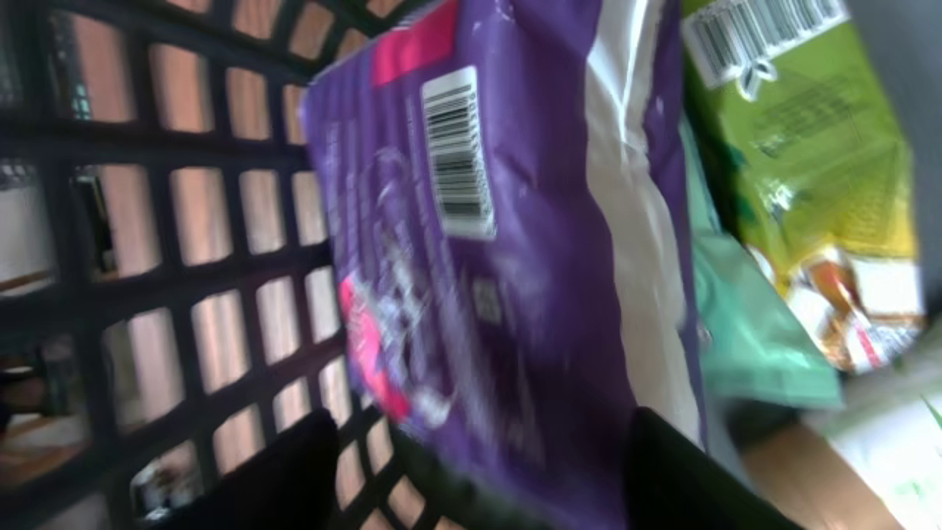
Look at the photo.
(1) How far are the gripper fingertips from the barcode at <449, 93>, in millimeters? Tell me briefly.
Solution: The straight-line distance between the gripper tips and the barcode at <449, 93> is 68mm.
